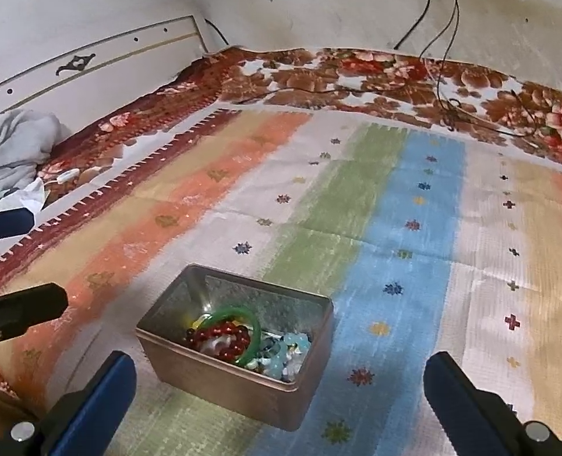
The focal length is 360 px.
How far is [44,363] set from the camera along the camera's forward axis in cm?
30.3

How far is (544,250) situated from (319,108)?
611 millimetres

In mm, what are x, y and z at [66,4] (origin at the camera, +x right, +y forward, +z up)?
(-669, 813, 723)

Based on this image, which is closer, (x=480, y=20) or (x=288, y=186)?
(x=288, y=186)

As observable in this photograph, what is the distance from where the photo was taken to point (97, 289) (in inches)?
15.26

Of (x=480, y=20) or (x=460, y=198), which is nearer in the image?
(x=460, y=198)

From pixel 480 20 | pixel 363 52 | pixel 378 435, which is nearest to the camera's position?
pixel 378 435

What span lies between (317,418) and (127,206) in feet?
1.47

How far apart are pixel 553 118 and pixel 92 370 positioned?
108.5 cm

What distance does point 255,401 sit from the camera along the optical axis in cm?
24.3

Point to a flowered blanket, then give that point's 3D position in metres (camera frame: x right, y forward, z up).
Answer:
(399,78), at (0.350, 0.961, 0.450)

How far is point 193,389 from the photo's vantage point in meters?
0.28

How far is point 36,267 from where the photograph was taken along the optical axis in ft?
1.40

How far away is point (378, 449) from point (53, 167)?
2.718ft

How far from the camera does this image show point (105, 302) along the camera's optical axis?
1.216ft

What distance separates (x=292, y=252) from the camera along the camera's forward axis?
433 mm

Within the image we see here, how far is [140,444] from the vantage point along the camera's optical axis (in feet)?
0.79

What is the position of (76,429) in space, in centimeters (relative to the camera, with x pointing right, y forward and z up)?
(-4.9, 6.5, -4.7)
